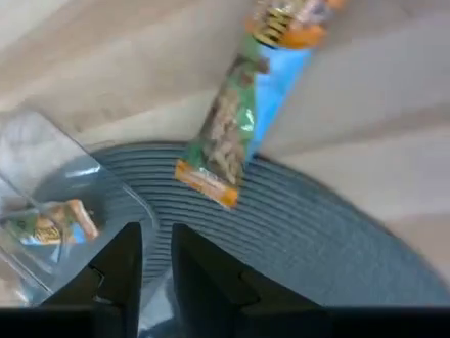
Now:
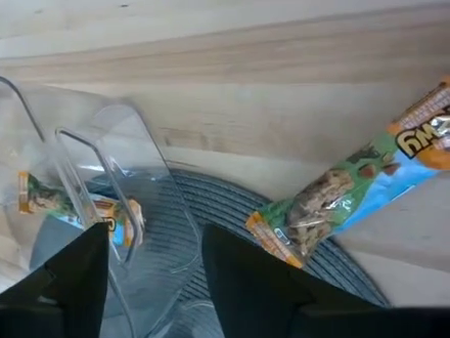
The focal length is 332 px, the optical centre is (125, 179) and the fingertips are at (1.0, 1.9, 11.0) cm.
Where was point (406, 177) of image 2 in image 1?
[284, 68]
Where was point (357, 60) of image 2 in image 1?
out of view
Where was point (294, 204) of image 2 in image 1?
[202, 139]
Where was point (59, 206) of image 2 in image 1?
[14, 231]
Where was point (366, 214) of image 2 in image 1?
[270, 118]
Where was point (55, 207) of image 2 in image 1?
[11, 234]
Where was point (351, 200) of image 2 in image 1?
[248, 111]
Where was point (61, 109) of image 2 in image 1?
out of view
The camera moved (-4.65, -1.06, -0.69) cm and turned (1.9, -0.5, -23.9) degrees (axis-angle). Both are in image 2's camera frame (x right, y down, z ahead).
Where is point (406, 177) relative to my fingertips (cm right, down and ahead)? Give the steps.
Match in image 1: (284, 68)
Lens distortion: small
Corrected for the turn = (284, 68) rotated by (-1.9, 0.5, 23.9) degrees = (315, 153)
Disparity in x = 315 - 406 = -91 px
Pixels from centre = 315 - 125 = 190 px
Depth = (focal length * move right - pixels from centre * move ahead) / disparity = (332 * (-4.65) - 190 * (-0.69)) / (-91) = (-1543.8 - (-131.1)) / (-91) = -1412.7 / (-91) = 15.5 cm
Right of the camera: about 13.3 cm
Down from the camera: about -0.1 cm
Offset = (right, down, depth) - fingertips = (13.3, -0.1, 15.5) - (1.0, 1.9, 11.0) = (12.3, -2.0, 4.5) cm
Is that point where the fingertips would close? no
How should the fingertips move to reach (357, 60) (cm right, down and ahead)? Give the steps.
Match in image 1: out of view, so can't triangulate
Depth: about 16.6 cm
Right of the camera = (x - centre x) * depth / focal length = (357 - 125) * 16.6 / 332 = 11.6 cm
Down from the camera = (y - centre y) * depth / focal length = (60 - 179) * 16.6 / 332 = -6.0 cm
Offset = (right, down, depth) - fingertips = (11.6, -6.0, 16.6) - (1.0, 1.9, 11.0) = (10.6, -7.9, 5.6) cm
Is that point where the fingertips would close? no
